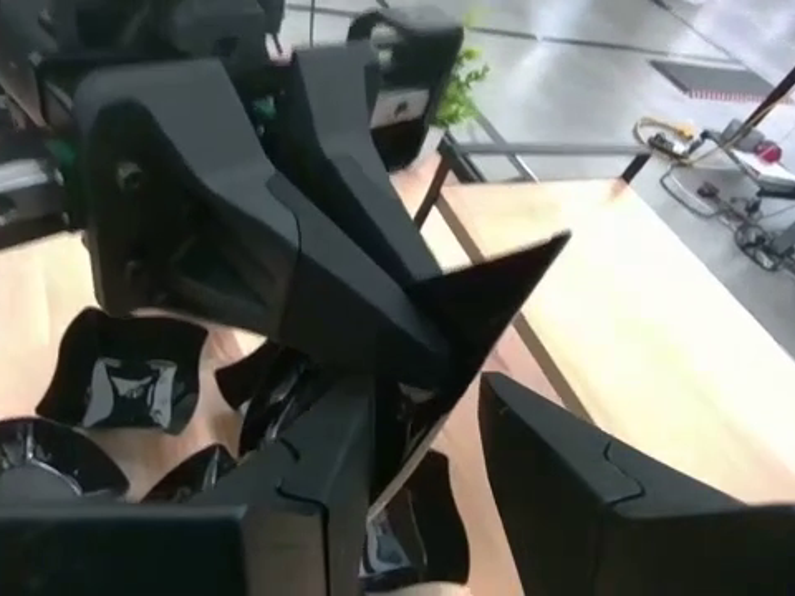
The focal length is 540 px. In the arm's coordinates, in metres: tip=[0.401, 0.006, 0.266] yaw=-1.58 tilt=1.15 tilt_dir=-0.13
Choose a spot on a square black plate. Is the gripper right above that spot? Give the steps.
Square black plate: at (499, 298)
Going straight down, the gripper lands at: (428, 389)
Error right in the picture ≈ 0.004 m
Error up in the picture ≈ 0.002 m
Picture right, in the arm's axes = (cos(yaw), sin(yaw)) = (cos(-1.58), sin(-1.58)) = (-0.009, -1.000)
Picture up, in the arm's axes = (-sin(yaw), cos(yaw)) = (1.000, -0.009)
Move = error right × picture right + error up × picture up = 0.004 × (-0.009, -1.000) + 0.002 × (1.000, -0.009) = (0.002, -0.004) m
Target = tip + move = (0.401, 0.006) + (0.002, -0.004) = (0.403, 0.002) m
Distance to move = √(0.002² + (-0.004)²) = 0.004 m
Lined up (within 0.02 m)? 0.004 < 0.02, so yes
